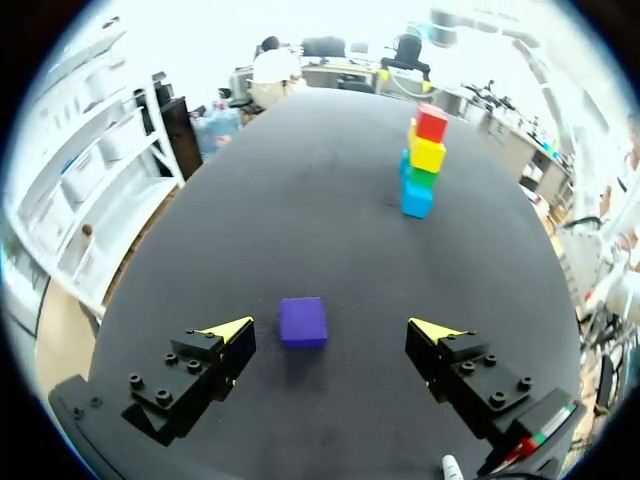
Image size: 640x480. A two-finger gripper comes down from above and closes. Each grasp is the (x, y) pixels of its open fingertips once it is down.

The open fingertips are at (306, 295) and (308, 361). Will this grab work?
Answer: Yes

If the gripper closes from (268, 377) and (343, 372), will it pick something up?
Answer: No

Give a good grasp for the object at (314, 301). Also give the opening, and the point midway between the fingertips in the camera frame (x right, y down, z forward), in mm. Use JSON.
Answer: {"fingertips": [[269, 326], [339, 326]], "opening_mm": 53, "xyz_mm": [-19, 62, 149]}

